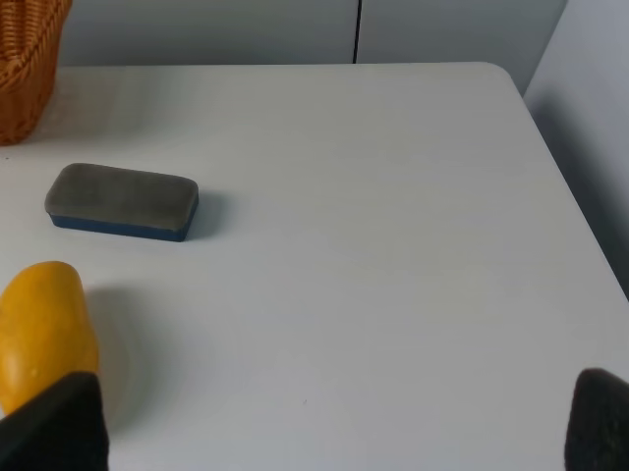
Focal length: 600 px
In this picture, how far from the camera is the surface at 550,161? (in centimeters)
About 58.6 centimeters.

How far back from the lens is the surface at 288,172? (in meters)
Roughly 0.551 meters.

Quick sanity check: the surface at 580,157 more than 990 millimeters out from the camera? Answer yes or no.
no

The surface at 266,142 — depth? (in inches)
Approximately 22.7 inches.

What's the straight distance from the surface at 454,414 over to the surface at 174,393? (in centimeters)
Around 19.0 centimeters.

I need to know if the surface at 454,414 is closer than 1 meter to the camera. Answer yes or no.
yes

